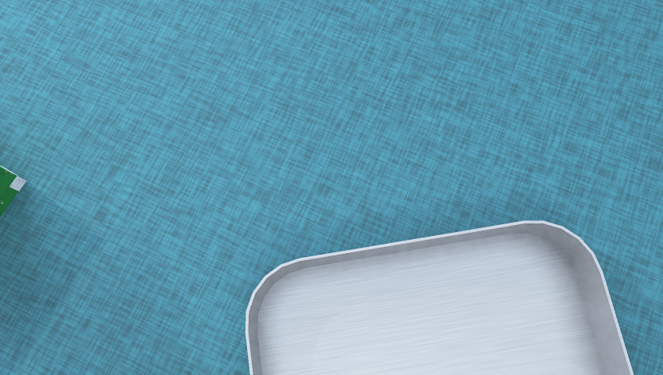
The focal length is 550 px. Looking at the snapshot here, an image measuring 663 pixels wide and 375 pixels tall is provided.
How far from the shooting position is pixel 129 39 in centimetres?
50.0

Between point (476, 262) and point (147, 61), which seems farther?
point (147, 61)

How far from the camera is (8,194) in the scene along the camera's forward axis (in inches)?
17.82

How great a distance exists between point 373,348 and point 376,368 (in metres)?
0.01

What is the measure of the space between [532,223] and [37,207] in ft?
1.30

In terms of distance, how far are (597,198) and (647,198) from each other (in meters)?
0.04

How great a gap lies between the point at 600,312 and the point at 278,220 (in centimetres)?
25.0

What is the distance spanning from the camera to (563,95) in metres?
0.47

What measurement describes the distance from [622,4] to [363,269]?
332 millimetres

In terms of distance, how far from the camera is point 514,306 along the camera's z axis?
41.7 cm

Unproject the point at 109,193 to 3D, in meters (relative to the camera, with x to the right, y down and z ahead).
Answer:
(-0.186, 0.005, 0.459)

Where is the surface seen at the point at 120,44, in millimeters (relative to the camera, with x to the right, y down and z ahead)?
(-192, -130, 499)

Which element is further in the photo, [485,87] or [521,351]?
[485,87]

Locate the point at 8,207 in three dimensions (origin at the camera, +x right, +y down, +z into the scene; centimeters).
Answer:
(-27.2, 1.7, 46.0)

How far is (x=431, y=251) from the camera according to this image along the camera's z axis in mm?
431

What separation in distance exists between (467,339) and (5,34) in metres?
0.49

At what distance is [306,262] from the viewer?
405mm

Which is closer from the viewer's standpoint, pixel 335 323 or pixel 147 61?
pixel 335 323

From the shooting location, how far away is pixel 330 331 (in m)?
0.42

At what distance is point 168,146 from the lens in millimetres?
469

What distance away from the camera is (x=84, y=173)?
46.5 cm
